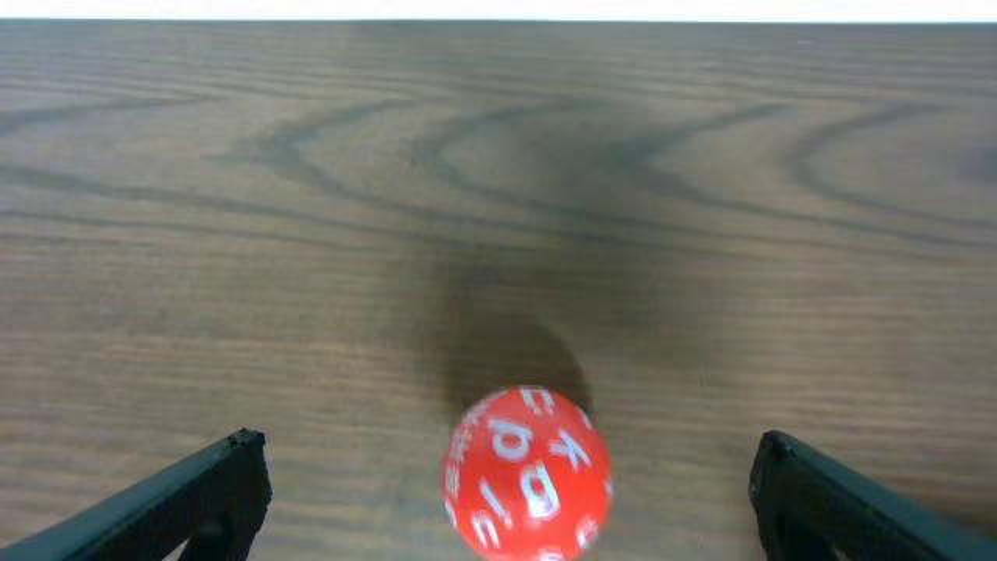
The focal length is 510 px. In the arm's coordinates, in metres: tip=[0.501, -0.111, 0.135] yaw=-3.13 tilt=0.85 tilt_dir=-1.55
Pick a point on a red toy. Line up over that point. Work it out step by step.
Red toy: at (527, 477)
Spot straight below the gripper: (499, 473)
Offset right in the image ≈ 0.009 m
Offset up in the image ≈ -0.001 m
Image right, in the arm's axes = (cos(yaw), sin(yaw)) = (cos(-3.13), sin(-3.13)) = (-1.000, -0.012)
Image up, in the arm's axes = (-sin(yaw), cos(yaw)) = (0.012, -1.000)
Move = offset right × image right + offset up × image up = 0.009 × (-1.000, -0.012) + (-0.001) × (0.012, -1.000) = (-0.009, 0.001) m
Goal = tip + move = (0.501, -0.111) + (-0.009, 0.001) = (0.492, -0.110) m
Length of the move = √((-0.009)² + 0.001²) = 0.009 m
Lined up before the move (within 0.02 m)? 0.009 < 0.02, so yes
